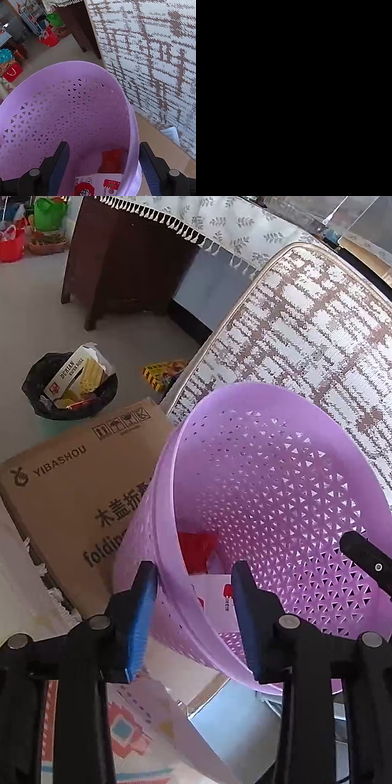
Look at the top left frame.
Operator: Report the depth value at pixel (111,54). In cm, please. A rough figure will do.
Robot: Approx. 40 cm.
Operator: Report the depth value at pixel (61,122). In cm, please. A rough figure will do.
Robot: Approx. 24 cm.
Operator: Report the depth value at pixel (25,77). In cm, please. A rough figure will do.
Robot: Approx. 220 cm.
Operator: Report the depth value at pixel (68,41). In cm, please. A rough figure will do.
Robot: Approx. 225 cm.
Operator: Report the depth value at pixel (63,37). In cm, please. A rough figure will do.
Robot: Approx. 247 cm.
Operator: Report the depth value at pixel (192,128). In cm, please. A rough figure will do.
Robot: Approx. 29 cm.
